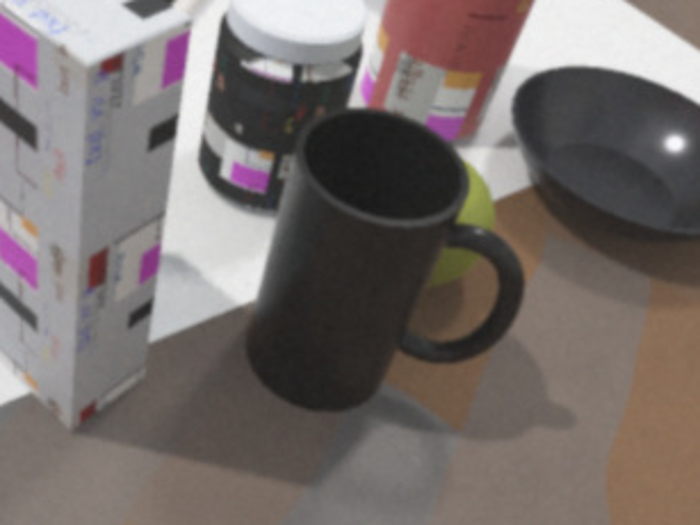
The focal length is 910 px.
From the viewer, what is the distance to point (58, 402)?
348 millimetres

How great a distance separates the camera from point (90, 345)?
324 millimetres

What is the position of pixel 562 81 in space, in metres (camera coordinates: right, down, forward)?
(0.126, -0.109, 0.560)

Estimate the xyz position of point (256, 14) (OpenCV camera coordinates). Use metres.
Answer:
(-0.041, -0.110, 0.395)

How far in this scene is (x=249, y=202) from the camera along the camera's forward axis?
456 mm

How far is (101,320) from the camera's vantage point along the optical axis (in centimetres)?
31.9

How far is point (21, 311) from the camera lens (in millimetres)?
329

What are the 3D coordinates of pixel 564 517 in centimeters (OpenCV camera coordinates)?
(8.6, 10.3, 38.9)

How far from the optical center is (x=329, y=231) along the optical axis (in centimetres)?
32.1

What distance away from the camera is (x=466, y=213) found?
1.370 feet

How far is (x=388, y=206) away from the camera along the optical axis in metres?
0.39

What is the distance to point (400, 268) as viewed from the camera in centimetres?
33.1
